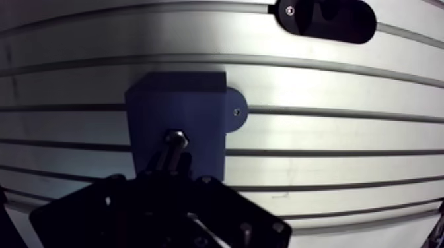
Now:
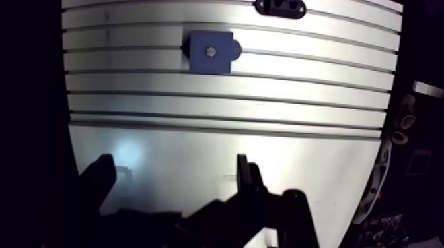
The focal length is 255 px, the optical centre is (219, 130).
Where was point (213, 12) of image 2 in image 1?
[185, 31]
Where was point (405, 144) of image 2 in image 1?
hidden
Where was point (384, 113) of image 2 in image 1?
out of view
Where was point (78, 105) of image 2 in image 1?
[9, 184]
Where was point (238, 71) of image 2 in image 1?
[241, 148]
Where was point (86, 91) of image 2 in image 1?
[13, 167]
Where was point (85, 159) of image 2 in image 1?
[37, 246]
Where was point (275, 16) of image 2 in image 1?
[315, 38]
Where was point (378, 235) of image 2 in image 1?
out of view
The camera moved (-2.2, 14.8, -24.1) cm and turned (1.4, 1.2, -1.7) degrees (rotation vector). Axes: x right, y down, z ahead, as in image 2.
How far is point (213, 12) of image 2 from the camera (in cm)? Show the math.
Match in image 1: (185, 31)
Lens distortion: too large to triangulate
Depth by eye ≈ 46.4 cm
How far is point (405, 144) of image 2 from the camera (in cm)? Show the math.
Match in image 1: hidden, so can't triangulate
Depth by eye ≈ 165.9 cm
